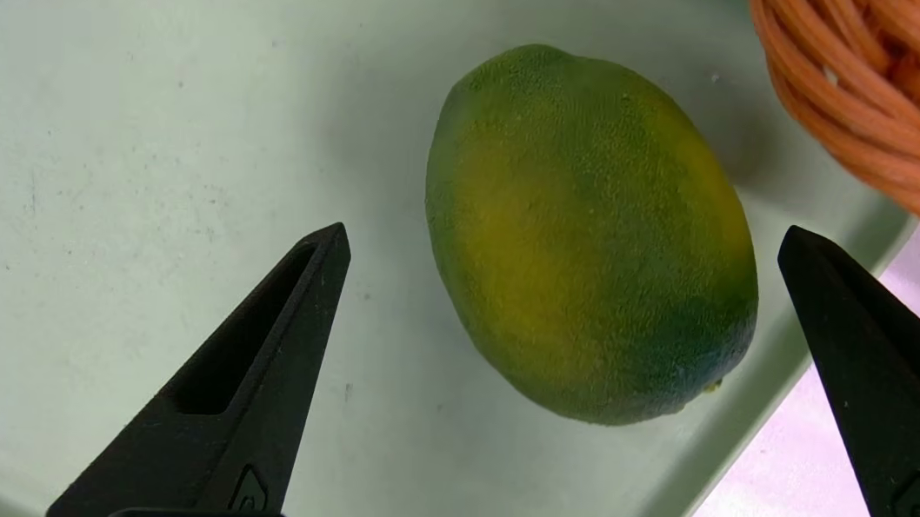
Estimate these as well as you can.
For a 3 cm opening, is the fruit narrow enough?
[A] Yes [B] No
B

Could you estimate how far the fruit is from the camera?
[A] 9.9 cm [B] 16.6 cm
A

